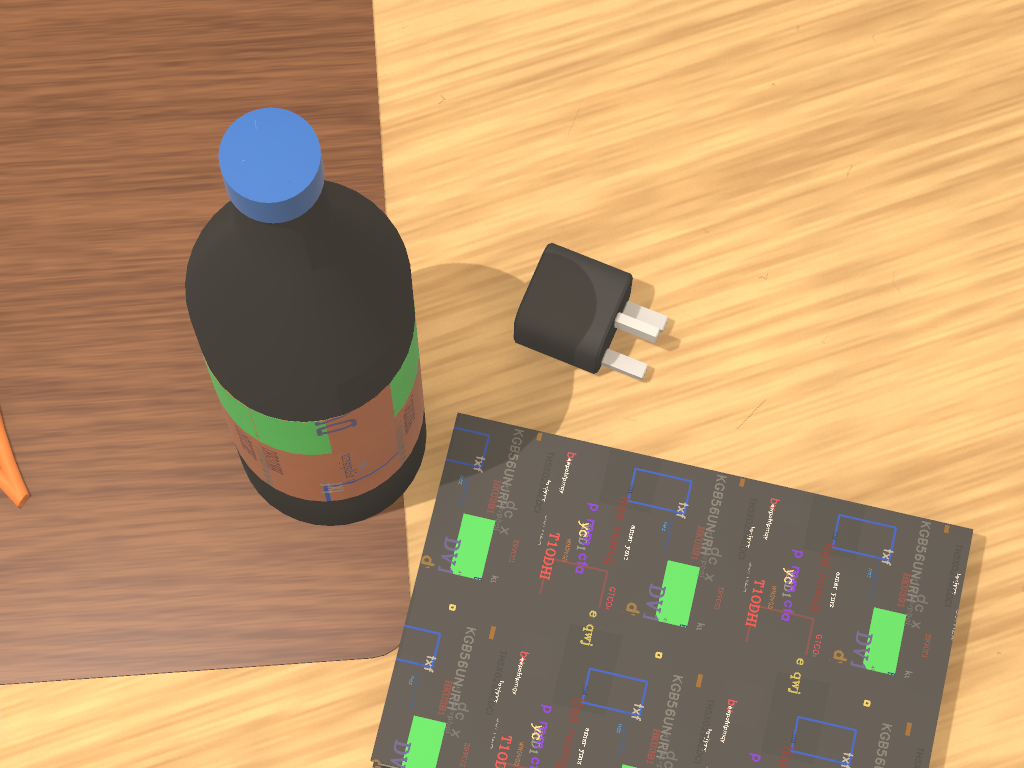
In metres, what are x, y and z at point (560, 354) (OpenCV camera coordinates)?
(0.019, -0.012, 1.052)

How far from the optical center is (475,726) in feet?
3.301

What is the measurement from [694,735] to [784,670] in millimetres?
43

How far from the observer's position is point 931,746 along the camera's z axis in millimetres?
1005

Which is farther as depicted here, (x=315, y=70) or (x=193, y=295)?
(x=315, y=70)

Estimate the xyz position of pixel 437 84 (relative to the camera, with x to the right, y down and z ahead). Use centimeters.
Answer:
(-3.1, -12.6, 110.2)

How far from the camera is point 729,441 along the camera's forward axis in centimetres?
105.8

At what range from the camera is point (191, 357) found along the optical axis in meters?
1.065

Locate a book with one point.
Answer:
(664, 618)

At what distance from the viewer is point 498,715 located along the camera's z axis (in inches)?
39.67

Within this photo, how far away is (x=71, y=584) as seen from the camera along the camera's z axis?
1.037 m

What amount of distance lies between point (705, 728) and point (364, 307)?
0.827 ft

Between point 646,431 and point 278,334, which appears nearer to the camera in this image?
point 278,334

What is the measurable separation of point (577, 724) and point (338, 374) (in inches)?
8.35

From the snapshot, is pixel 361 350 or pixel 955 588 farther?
pixel 955 588

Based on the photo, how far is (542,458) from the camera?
3.403 ft

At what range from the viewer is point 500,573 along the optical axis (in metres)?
1.024

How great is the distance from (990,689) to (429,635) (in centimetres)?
22.1
